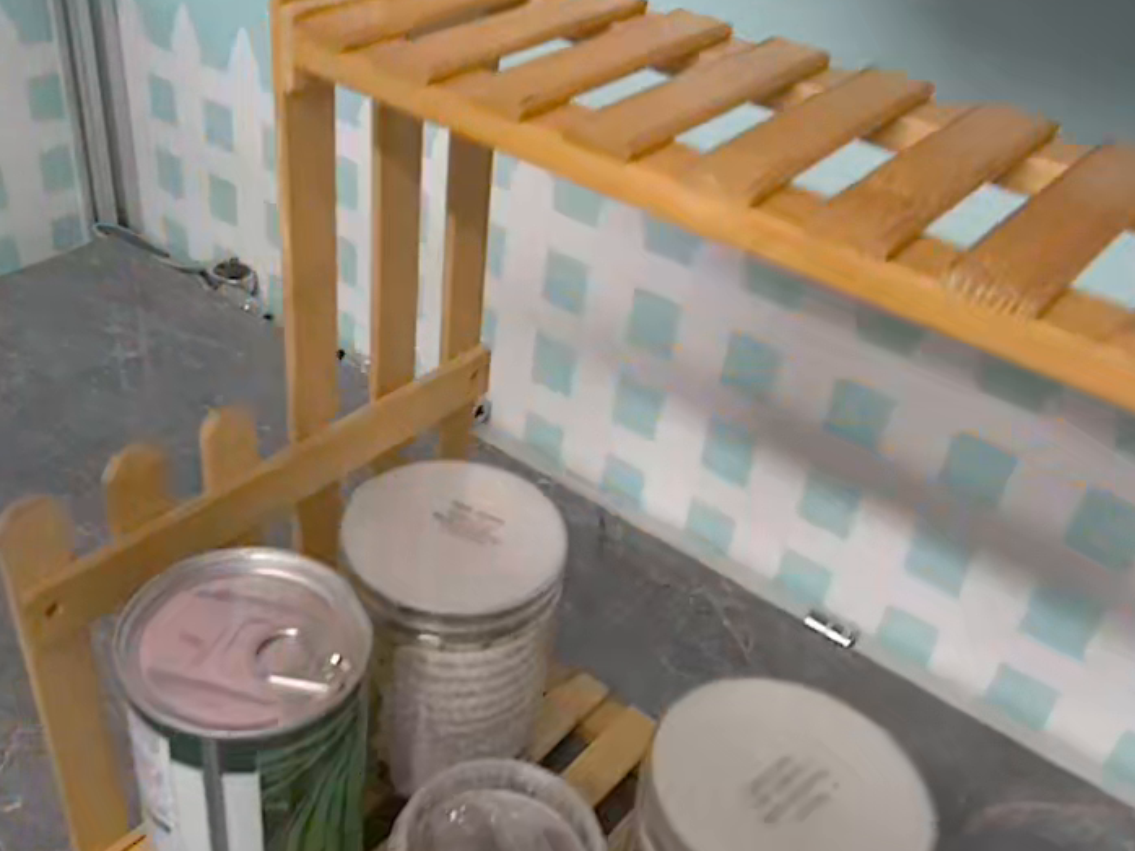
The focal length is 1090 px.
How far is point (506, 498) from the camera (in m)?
0.419
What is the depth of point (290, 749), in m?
0.307
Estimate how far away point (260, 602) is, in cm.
34.1
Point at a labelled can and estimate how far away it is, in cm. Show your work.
Location: (247, 630)
Edges: (134, 769), (367, 723)
Span in the image = √((367 - 134)² + (769 - 723)²) = 237 px
Real span ≈ 6.8 cm
Distance = focal length · real span / span in the image = 1090 · 6.8 / 237 = 31.3 cm
